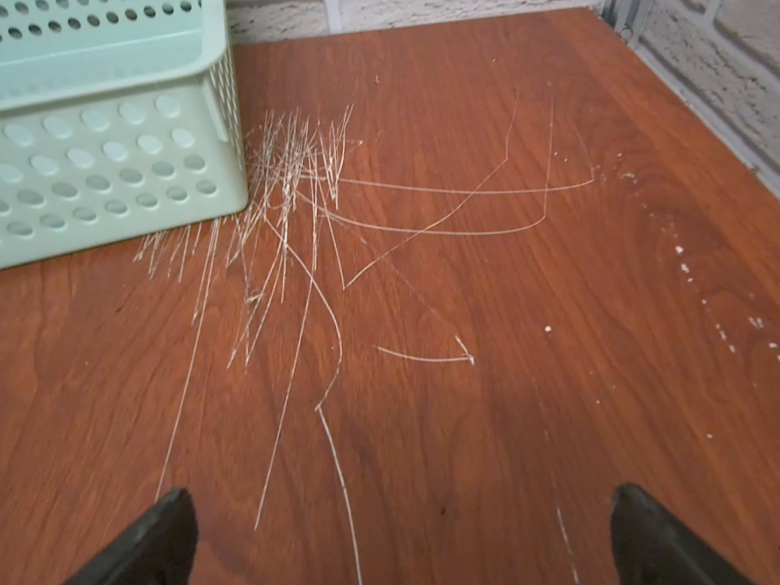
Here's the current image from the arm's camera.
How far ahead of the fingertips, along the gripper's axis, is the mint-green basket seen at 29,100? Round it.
Approx. 12 centimeters.
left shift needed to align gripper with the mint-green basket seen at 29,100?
yes
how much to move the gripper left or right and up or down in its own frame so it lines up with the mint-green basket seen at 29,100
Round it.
15 centimeters to the left, then 7 centimeters up.
